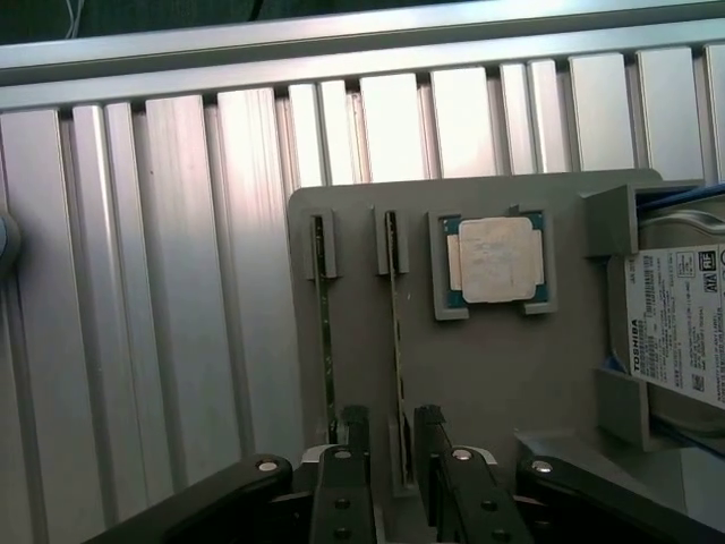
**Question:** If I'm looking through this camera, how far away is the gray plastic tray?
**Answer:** Roughly 0.240 m from the viewpoint.

